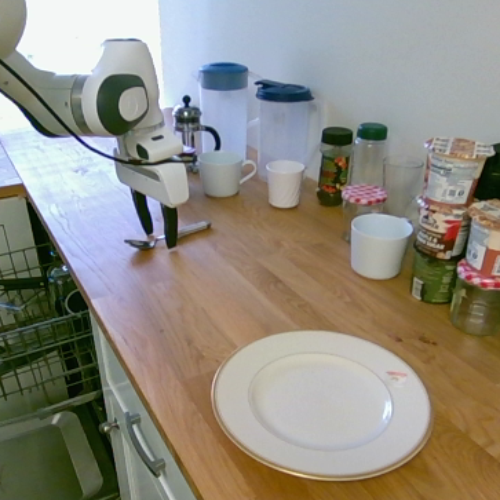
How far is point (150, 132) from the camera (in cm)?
87.0
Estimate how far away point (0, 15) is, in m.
0.567
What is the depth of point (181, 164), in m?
0.873
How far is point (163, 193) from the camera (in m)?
0.891
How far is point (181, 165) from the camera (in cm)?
87.3
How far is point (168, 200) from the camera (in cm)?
88.2
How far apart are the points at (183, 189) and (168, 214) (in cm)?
6.7
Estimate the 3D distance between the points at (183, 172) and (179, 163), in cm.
1.7
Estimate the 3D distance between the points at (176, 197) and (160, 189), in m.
0.034
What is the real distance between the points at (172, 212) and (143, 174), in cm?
8.2
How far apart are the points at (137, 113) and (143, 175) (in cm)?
14.0
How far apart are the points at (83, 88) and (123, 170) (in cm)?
23.7
